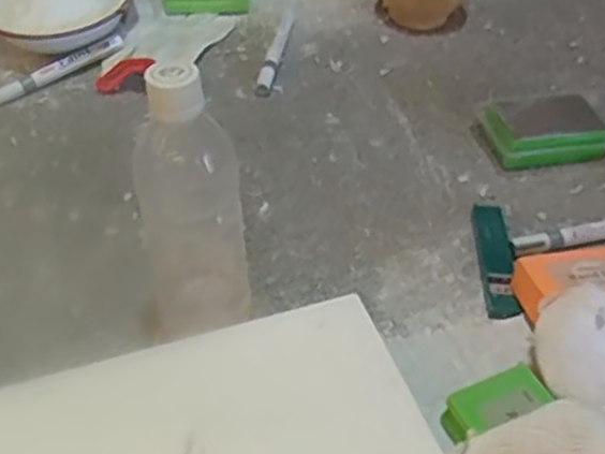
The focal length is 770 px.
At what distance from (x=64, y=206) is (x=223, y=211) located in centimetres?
20.5

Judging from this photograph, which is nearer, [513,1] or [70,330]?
[70,330]

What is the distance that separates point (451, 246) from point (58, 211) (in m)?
0.318

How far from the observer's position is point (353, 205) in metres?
0.649

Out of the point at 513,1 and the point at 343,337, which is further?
the point at 513,1

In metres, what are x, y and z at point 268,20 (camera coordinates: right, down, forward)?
(-0.037, -0.226, 0.838)

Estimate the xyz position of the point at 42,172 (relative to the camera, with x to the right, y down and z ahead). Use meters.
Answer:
(-0.223, -0.047, 0.653)

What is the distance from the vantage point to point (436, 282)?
1.937 feet

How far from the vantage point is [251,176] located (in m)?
0.669

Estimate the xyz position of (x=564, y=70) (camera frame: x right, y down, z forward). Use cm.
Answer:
(27.1, -16.2, 79.8)

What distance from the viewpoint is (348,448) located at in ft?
1.488

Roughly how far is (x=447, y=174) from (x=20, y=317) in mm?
370

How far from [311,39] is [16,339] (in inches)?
17.85

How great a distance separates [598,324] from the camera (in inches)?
18.92

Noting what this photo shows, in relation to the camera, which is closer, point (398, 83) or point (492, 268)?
point (492, 268)

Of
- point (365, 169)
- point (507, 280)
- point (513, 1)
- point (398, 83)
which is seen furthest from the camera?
point (513, 1)

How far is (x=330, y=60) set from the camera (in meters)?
0.788

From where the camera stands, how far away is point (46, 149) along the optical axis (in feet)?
2.224

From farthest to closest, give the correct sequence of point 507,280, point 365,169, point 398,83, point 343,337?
point 398,83
point 365,169
point 507,280
point 343,337

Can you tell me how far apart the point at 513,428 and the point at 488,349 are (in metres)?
0.202

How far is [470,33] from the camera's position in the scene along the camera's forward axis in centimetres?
83.9

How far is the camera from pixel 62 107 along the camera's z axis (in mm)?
721

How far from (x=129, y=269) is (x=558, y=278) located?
31.0 centimetres
